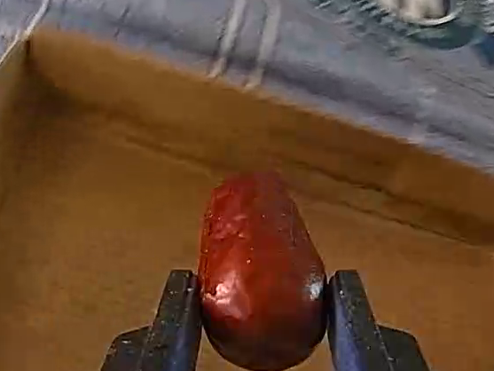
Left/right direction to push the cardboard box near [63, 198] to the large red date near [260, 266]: right.
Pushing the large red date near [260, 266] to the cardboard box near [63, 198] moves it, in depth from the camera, farther
